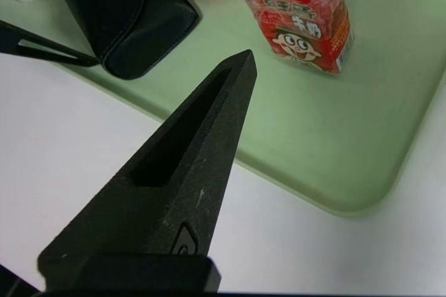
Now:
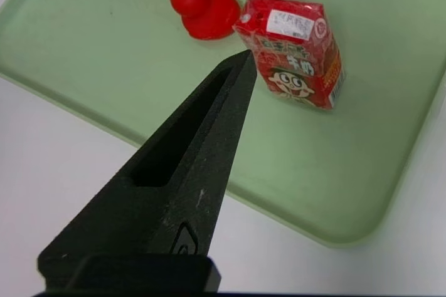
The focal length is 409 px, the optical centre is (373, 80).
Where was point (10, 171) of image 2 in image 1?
[9, 131]
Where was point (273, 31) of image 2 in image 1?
out of view
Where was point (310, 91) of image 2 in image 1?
[317, 55]
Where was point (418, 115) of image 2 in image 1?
[430, 82]
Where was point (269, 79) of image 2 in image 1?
[273, 40]
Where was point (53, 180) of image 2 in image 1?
[53, 141]
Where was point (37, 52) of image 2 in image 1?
[29, 8]
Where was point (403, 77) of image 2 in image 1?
[415, 41]
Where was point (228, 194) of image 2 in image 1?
[231, 159]
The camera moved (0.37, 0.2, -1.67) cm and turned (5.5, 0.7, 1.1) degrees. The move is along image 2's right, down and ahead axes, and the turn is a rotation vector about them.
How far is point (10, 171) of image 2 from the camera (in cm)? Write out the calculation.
Match in image 1: (9, 131)
Lens distortion: too large to triangulate
Depth ~ 31.8 cm
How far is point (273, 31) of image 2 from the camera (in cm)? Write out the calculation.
Match in image 1: out of view, so can't triangulate
Depth ~ 22.7 cm
